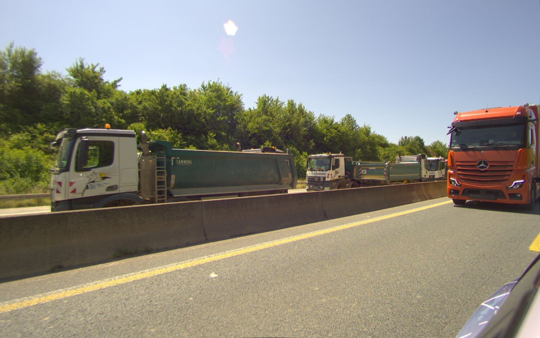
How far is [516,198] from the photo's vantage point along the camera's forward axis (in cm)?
968

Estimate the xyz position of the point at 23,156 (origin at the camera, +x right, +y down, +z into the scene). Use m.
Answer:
(-18.43, -0.70, 21.16)

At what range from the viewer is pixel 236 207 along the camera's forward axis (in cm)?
647

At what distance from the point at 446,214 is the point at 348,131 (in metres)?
47.4

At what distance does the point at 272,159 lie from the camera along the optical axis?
1163cm

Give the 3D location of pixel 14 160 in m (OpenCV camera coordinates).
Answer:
(-18.46, -0.36, 20.45)

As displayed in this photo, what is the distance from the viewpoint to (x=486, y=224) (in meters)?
7.31

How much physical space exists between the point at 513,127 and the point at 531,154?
2157 millimetres

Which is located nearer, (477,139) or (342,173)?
(477,139)

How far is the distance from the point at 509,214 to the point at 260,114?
123 ft

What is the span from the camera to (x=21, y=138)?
2333 cm

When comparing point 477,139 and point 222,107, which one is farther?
point 222,107

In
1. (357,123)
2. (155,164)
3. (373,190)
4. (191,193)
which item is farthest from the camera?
(357,123)

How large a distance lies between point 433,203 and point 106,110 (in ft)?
103

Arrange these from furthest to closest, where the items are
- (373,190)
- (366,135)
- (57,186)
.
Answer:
(366,135), (373,190), (57,186)

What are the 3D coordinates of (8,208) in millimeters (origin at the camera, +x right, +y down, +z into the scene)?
(-15362, 2449, 16637)

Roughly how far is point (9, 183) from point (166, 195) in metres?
16.9

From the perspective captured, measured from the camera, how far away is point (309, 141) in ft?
160

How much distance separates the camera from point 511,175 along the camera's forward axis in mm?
9762

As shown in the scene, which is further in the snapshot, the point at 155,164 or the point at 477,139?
the point at 477,139

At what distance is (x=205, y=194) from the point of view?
32.5 feet

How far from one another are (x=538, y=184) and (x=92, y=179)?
600 inches

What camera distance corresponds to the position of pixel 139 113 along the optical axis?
106 feet
